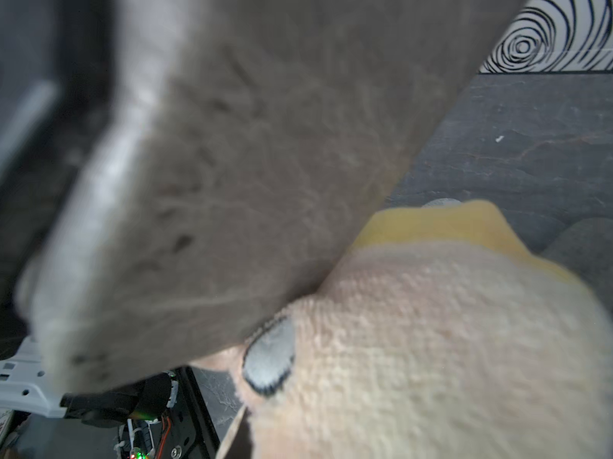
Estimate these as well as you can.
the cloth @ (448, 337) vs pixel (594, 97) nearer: the cloth @ (448, 337)
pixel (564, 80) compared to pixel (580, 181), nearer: pixel (580, 181)
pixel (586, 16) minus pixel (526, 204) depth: 5.1 cm
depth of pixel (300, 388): 5.5 cm
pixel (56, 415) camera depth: 27.3 cm
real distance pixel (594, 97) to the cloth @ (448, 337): 52.0 cm
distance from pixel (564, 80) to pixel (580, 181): 18.3 cm
